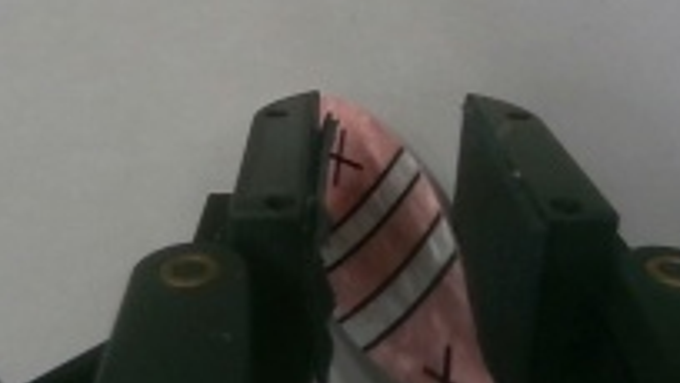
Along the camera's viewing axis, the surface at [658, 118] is 11.7 centimeters out.
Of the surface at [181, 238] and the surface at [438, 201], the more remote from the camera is the surface at [181, 238].
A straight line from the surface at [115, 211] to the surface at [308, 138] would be 4.5 centimeters long.
